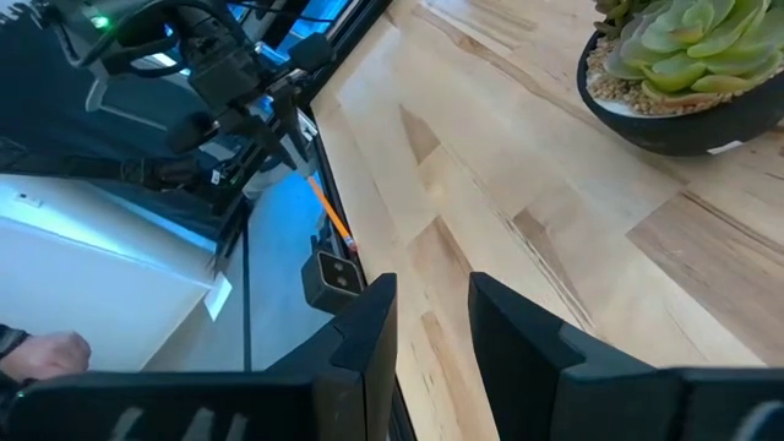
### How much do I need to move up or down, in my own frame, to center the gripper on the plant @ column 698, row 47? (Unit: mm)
66 up

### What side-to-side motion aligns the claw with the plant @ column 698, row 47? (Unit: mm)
110 right

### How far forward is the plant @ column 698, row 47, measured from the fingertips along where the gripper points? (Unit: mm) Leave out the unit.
77

